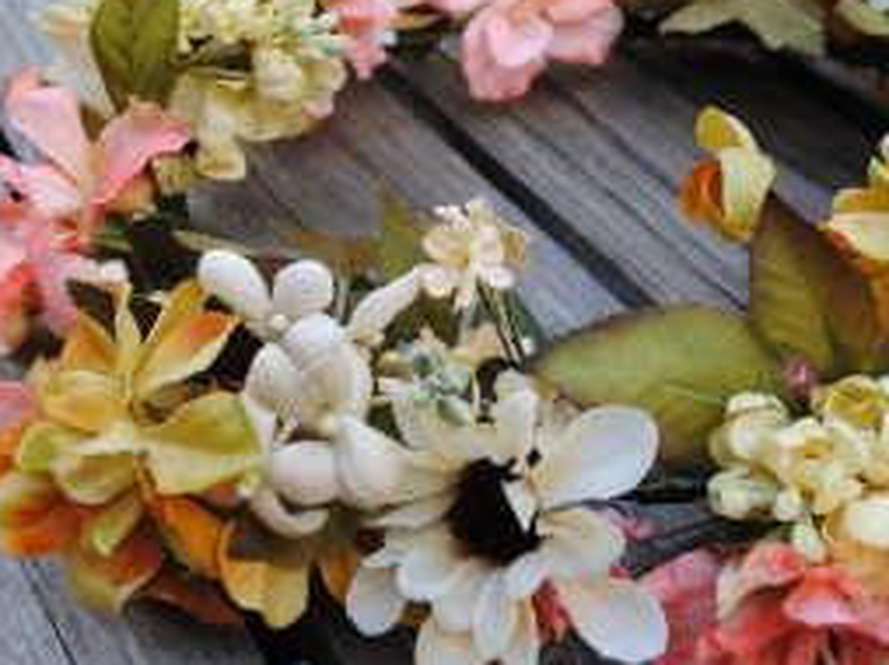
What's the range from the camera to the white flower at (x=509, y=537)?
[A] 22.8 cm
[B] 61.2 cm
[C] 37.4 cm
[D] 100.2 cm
C

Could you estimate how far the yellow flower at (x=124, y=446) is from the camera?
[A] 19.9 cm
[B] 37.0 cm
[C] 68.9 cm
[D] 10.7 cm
B

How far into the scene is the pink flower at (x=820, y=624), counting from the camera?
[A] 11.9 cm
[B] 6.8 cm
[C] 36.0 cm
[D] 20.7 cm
C

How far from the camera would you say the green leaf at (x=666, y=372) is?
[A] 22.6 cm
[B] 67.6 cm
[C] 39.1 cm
C

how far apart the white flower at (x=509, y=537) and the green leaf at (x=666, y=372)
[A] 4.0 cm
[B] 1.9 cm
A

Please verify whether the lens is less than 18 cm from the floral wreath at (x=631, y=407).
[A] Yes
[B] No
B

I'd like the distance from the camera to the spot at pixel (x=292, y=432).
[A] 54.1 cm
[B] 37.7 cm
B

